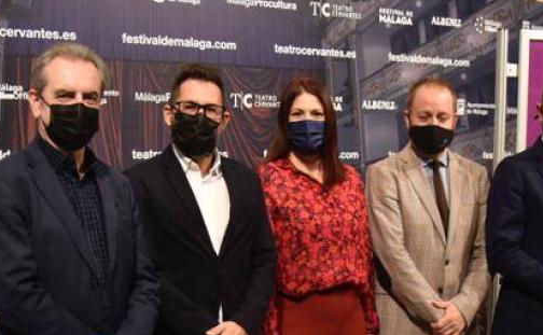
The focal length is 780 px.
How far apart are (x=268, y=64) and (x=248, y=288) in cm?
159

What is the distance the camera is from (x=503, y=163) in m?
2.63

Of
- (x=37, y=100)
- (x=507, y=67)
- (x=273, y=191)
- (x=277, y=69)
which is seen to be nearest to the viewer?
(x=37, y=100)

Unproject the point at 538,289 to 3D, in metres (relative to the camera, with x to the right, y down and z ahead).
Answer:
(0.84, 0.39, 2.46)

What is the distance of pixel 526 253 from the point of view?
8.25 feet

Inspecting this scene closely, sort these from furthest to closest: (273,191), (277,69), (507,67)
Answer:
(277,69) → (507,67) → (273,191)

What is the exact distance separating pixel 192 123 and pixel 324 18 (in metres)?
1.71

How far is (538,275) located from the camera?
2.44 m

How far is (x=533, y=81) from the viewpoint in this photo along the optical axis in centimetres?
308

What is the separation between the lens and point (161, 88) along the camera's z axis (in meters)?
3.28

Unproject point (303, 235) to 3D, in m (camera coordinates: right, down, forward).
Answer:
(0.09, 0.20, 2.32)

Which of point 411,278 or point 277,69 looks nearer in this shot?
point 411,278

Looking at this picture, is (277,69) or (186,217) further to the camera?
(277,69)

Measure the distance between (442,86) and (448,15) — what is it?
5.35ft

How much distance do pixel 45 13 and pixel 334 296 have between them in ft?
5.26

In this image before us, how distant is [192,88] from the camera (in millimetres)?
2158

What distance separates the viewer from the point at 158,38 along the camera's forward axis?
10.8 ft

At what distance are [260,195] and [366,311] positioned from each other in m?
0.54

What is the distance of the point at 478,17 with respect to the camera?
13.8 feet

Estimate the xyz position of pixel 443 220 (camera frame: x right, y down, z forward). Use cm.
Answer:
(57, 18, 261)

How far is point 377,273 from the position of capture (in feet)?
8.64

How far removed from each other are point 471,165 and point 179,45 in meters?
1.33

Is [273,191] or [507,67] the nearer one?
[273,191]
